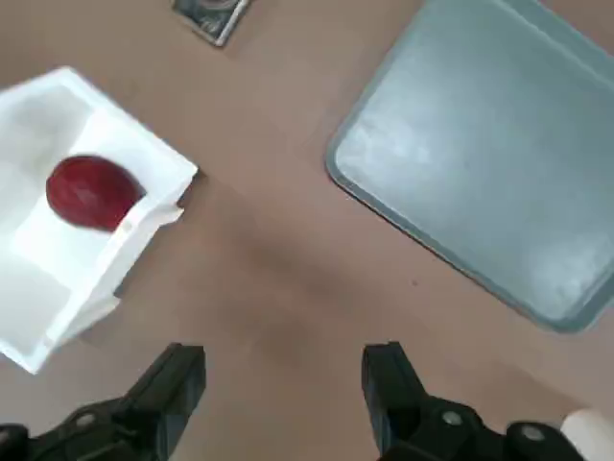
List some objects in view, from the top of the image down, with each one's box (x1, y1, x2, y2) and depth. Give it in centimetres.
- gray plastic tray: [327, 0, 614, 332], 38.8 cm
- white plastic container: [0, 68, 197, 374], 43.6 cm
- dark red fruit: [46, 155, 144, 231], 34.6 cm
- silver metal object: [442, 411, 462, 426], 9.3 cm
- silver metal object: [76, 413, 96, 427], 9.3 cm
- silver metal object: [521, 425, 545, 442], 8.6 cm

